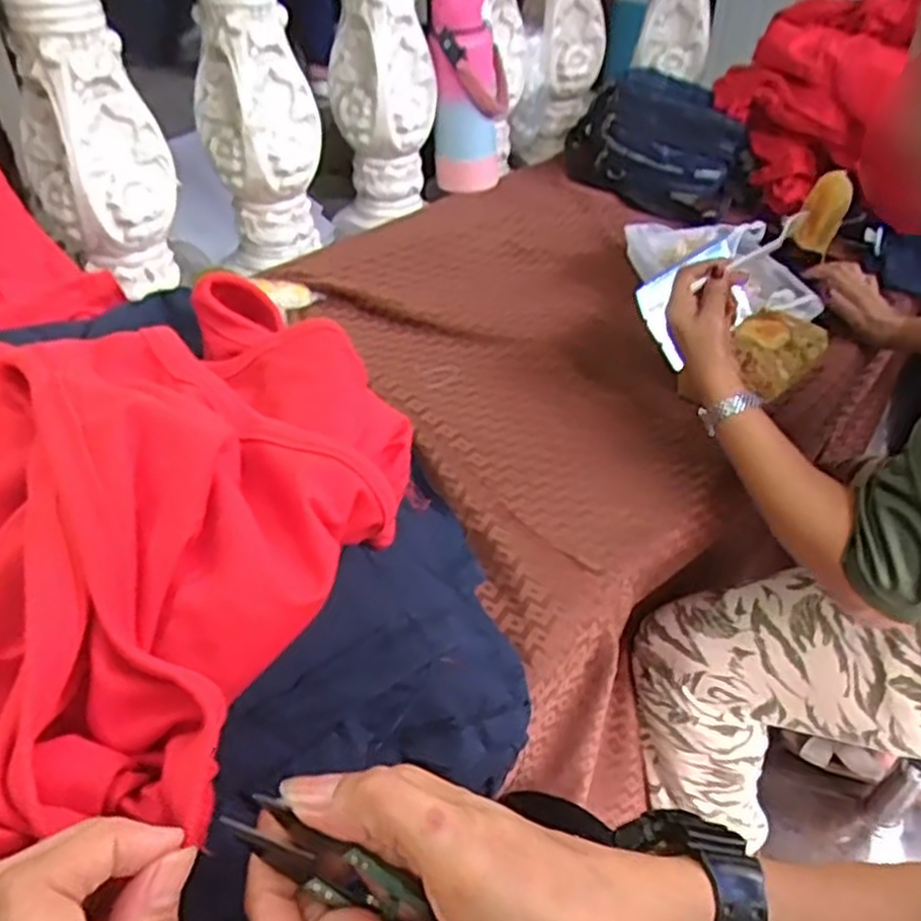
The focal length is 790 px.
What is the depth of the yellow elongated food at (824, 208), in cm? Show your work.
Endpoints: (844, 171), (802, 251)
Actual size ~ 8.3 cm
Size in the image = sqrt((844 - 802)**2 + (251 - 171)**2) = 90 px
Depth = focal length * actual size / size in the image = 790 * 8.3 / 90 = 72.9 cm
